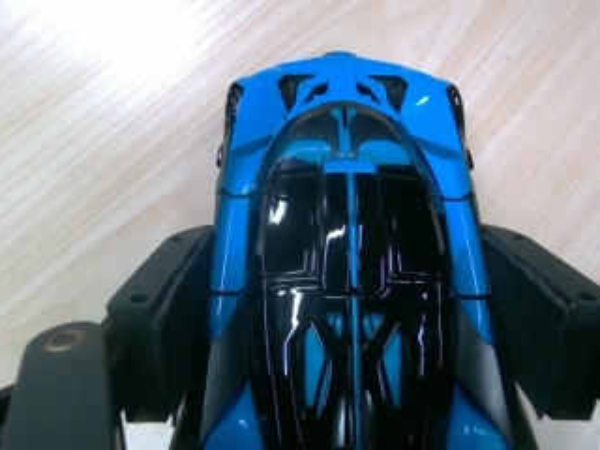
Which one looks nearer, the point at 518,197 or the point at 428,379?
the point at 428,379

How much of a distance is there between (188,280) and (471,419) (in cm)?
5.5

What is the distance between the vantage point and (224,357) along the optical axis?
0.247 ft

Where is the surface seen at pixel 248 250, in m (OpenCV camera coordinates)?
(-0.010, 0.005, 0.083)

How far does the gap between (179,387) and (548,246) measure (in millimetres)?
112

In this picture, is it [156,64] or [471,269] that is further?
[156,64]

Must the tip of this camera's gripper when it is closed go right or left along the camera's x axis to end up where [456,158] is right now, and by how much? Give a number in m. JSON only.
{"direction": "right", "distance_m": 0.025}

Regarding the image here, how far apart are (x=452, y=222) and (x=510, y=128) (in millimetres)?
75

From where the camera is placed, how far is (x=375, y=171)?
84 millimetres

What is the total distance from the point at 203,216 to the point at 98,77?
2.98 inches

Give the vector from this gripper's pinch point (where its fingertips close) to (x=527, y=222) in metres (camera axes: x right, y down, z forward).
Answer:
(0.060, -0.008, 0.012)

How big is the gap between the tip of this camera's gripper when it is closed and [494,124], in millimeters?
75

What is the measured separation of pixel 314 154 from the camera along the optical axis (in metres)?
0.086

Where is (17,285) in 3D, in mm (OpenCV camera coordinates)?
(-89, 19, 128)

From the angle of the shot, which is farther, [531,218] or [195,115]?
[195,115]

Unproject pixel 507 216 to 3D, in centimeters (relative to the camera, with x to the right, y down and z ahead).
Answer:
(6.5, -0.3, 12.7)

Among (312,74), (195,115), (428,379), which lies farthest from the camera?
(195,115)

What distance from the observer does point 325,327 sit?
0.073m

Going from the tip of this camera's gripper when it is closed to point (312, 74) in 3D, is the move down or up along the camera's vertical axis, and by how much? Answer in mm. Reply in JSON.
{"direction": "up", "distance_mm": 45}

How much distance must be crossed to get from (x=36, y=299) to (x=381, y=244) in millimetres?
110

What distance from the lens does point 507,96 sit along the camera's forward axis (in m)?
0.144

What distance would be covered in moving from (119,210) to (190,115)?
1.68 inches

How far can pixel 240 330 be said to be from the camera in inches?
3.04

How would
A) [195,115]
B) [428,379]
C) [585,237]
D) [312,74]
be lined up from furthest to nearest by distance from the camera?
[195,115]
[585,237]
[312,74]
[428,379]

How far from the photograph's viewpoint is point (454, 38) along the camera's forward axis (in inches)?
6.12

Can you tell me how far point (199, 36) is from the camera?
0.163 m

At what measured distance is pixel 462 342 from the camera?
7.5cm
